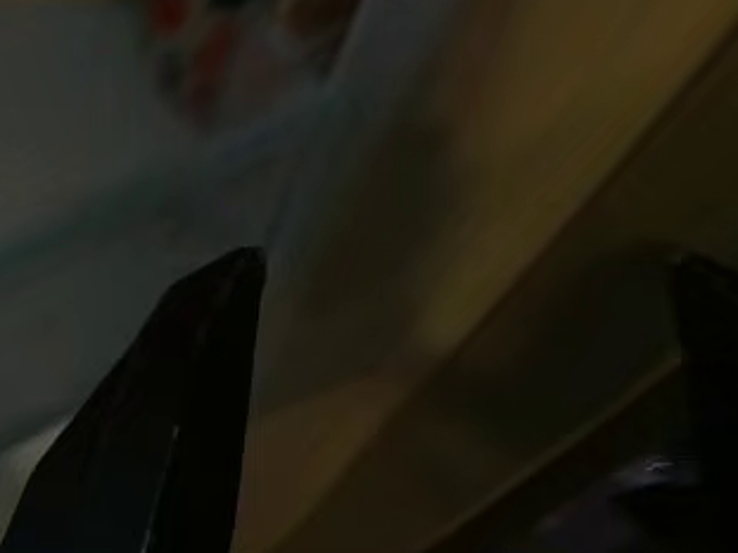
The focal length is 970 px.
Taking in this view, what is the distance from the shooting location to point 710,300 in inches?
3.82

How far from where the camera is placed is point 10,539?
7.3 cm

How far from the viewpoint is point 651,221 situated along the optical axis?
0.105 m

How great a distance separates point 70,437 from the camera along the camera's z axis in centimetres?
8.0

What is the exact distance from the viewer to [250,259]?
10.1 cm
